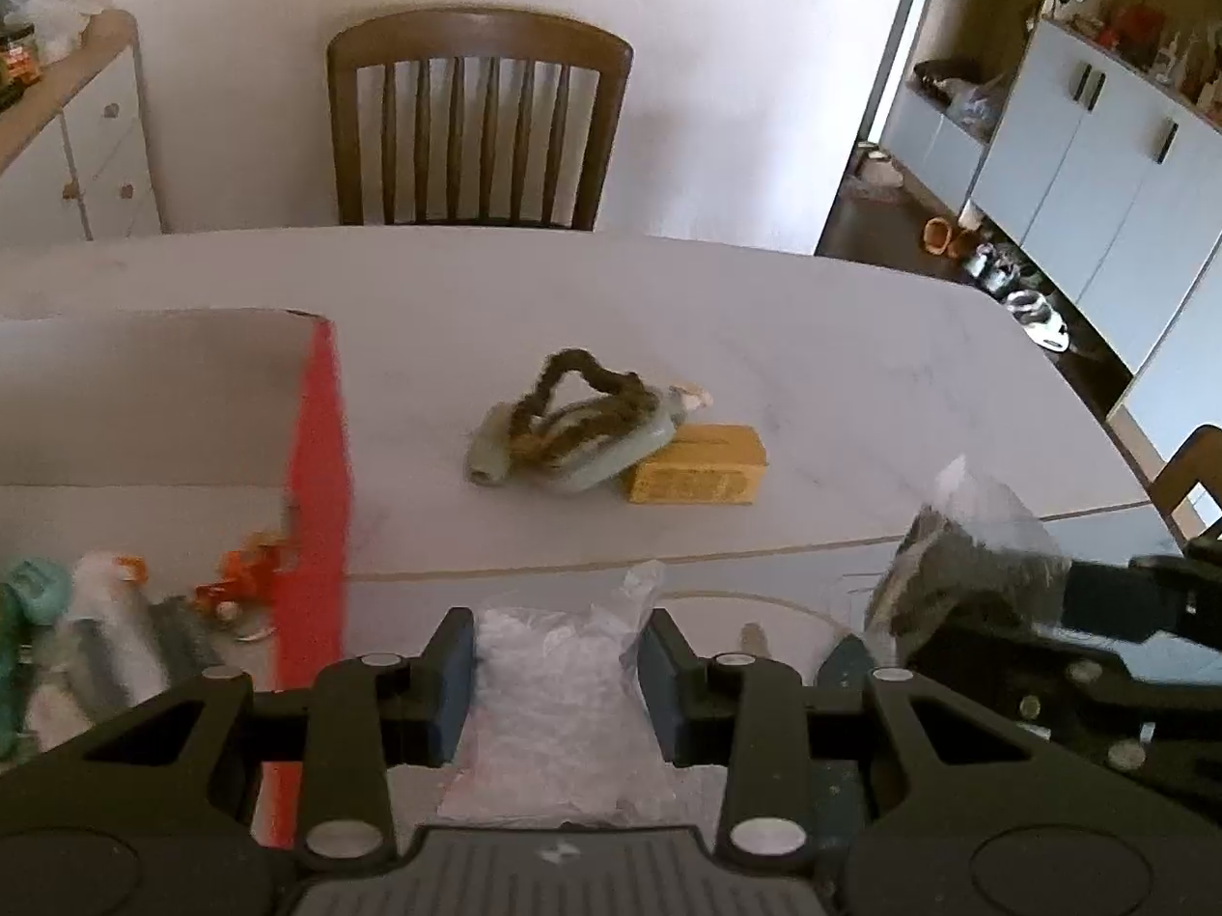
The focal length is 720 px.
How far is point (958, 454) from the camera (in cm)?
44.1
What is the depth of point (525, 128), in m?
1.065
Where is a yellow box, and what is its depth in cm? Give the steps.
Position in the image: (711, 460)
Endpoints: (695, 425), (695, 503)
Apparent size = 503 - 425 = 78 px
Actual size: about 4.1 cm
Depth = focal length * actual size / apparent size = 720 * 4.1 / 78 = 37.8 cm
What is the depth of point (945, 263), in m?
2.273
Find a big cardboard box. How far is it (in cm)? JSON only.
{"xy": [165, 434], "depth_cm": 31.3}
